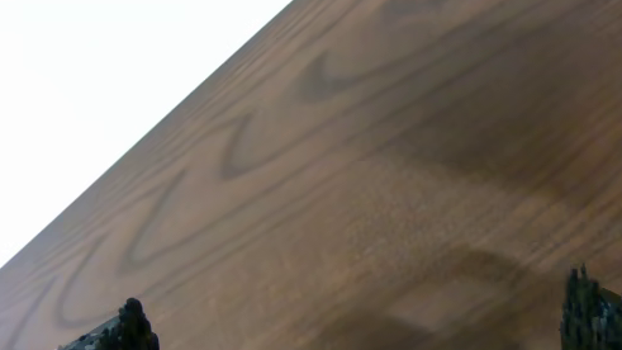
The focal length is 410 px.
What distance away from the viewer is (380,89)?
266 mm

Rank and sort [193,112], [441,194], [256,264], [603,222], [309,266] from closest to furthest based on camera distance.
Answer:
[603,222] → [441,194] → [309,266] → [256,264] → [193,112]

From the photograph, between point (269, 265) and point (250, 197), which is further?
point (250, 197)

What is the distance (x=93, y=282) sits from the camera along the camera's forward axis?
1.286 feet

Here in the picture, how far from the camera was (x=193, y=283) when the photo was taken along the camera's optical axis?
319mm

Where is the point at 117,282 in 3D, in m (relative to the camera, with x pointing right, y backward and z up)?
(-0.169, -0.372, -0.094)

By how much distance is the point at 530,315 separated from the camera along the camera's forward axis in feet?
0.613

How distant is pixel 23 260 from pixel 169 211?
0.785ft

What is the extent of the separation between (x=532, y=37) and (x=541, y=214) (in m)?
0.099

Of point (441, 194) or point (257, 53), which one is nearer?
point (441, 194)

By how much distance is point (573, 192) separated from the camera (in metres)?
0.189

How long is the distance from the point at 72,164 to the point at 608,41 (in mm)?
424

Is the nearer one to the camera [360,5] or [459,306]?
[459,306]

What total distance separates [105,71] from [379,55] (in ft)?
0.674

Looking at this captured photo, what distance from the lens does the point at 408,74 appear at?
0.257 m

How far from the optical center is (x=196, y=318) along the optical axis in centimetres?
30.8

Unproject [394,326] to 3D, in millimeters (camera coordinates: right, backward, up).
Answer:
(47, -223, -84)

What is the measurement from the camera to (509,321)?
0.627ft

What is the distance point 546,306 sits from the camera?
0.602ft

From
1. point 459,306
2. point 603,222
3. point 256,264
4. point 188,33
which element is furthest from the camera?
point 188,33

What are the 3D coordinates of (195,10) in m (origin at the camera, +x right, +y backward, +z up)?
(-0.082, -0.303, 0.117)

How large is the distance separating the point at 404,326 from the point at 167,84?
267 mm

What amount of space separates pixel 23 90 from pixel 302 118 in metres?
0.203
